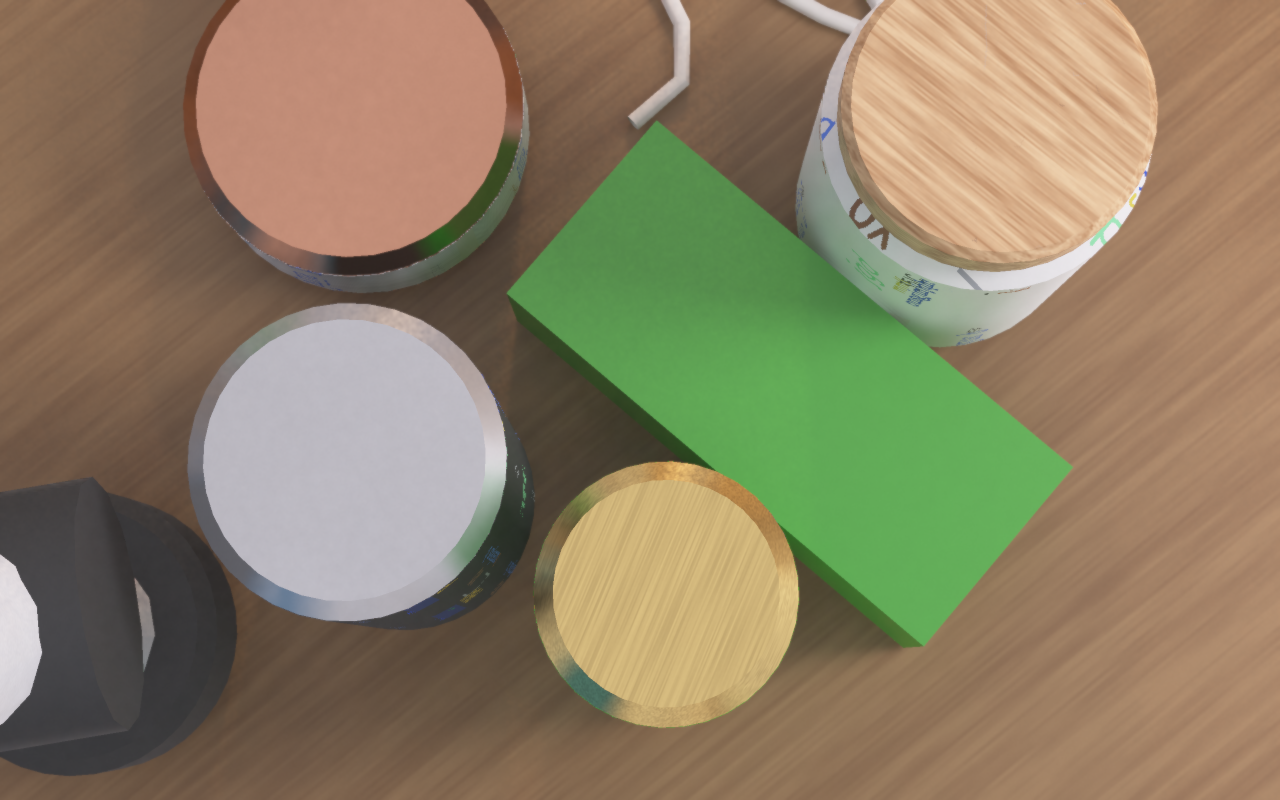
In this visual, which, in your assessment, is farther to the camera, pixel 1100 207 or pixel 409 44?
pixel 409 44

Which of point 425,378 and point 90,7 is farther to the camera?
point 90,7

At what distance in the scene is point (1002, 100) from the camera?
18.99 inches

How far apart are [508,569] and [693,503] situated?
122mm

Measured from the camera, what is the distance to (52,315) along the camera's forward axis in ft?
1.95

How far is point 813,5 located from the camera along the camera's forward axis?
1.963ft

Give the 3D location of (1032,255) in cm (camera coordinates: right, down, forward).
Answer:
(8.3, -3.0, 48.0)

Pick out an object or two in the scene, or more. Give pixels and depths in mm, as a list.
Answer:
- can [360, 471]: 467 mm

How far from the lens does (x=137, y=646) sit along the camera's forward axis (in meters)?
0.49

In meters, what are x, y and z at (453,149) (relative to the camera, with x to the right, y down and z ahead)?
(-0.046, -0.062, 0.563)

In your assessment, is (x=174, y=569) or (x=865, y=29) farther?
(x=174, y=569)

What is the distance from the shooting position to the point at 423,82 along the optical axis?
22.25 inches

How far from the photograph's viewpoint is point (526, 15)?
603mm

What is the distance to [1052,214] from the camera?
18.88 inches

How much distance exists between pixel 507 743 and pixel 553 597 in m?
0.14

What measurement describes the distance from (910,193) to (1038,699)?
0.16 meters

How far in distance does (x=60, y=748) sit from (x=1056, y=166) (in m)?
0.27

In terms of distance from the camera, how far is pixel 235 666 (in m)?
0.58
